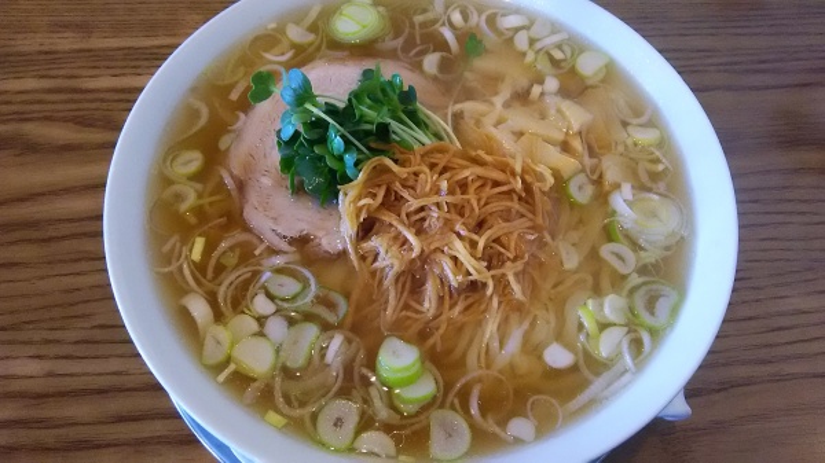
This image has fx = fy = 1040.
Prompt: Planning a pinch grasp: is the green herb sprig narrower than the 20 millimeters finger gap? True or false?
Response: False

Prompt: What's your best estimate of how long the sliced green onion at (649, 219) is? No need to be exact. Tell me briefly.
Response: Best guess, 26 millimeters.

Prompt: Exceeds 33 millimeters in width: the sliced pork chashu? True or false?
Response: True

